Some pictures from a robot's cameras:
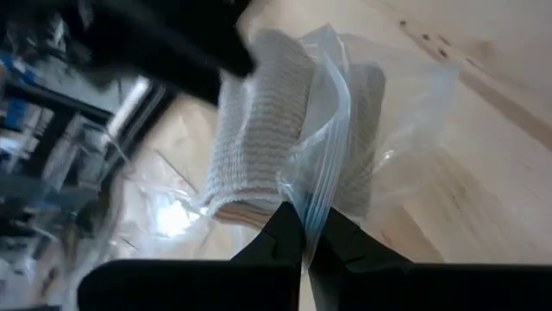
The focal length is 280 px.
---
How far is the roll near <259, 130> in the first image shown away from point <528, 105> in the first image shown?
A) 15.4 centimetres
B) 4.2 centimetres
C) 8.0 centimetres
A) 15.4 centimetres
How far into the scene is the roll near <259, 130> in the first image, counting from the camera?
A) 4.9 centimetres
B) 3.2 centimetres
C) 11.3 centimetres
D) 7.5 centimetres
C) 11.3 centimetres
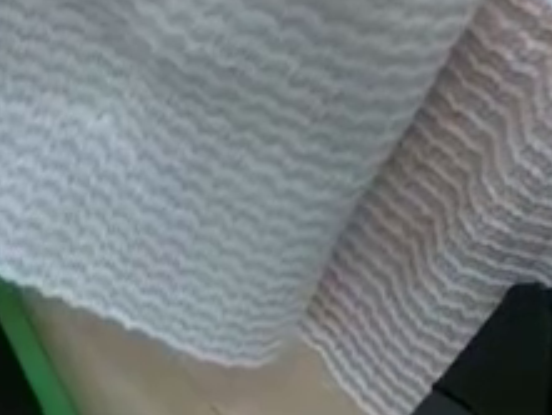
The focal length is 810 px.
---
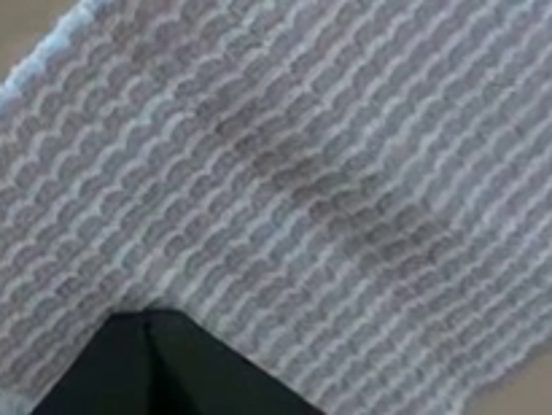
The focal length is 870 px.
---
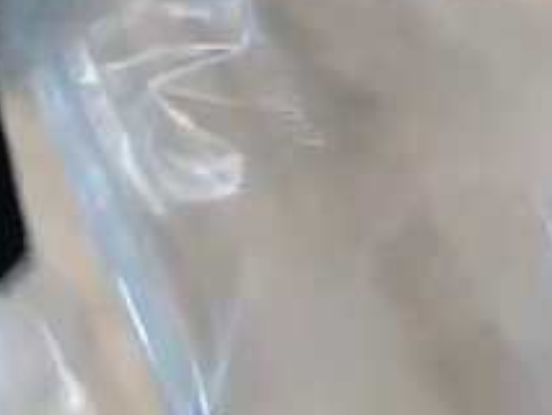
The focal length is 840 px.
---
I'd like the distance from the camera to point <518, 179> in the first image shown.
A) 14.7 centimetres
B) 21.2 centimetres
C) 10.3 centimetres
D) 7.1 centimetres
A) 14.7 centimetres
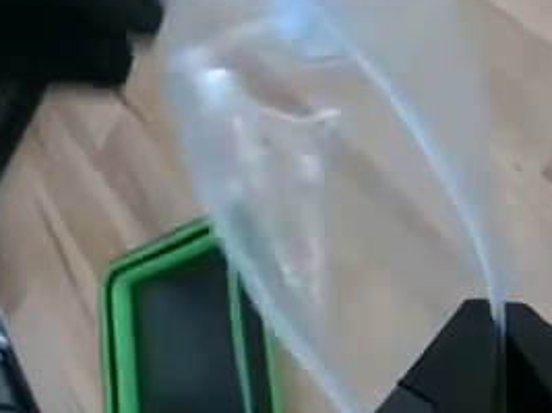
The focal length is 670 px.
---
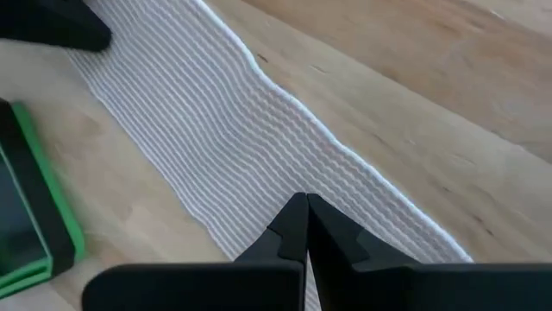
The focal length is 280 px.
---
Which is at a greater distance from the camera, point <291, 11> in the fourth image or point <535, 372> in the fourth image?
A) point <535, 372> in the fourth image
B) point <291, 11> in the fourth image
B) point <291, 11> in the fourth image
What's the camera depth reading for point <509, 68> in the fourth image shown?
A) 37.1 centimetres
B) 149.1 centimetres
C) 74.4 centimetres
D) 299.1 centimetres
A) 37.1 centimetres
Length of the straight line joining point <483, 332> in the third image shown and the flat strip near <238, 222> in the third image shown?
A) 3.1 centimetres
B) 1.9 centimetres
A) 3.1 centimetres
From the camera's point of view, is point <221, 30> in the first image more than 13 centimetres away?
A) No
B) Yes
A) No
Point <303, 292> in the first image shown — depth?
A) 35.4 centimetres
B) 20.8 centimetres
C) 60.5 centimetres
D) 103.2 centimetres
B) 20.8 centimetres
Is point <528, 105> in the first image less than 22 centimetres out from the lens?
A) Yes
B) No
A) Yes
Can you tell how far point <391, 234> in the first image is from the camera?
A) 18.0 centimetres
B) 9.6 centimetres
A) 18.0 centimetres
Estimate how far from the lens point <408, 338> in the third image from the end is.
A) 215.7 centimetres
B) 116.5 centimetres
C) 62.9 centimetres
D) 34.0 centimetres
D) 34.0 centimetres
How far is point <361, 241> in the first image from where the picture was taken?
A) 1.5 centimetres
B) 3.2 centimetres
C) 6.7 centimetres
C) 6.7 centimetres
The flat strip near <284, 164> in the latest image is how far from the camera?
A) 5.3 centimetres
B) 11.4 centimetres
B) 11.4 centimetres
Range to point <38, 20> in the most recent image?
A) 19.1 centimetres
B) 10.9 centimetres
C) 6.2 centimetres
B) 10.9 centimetres
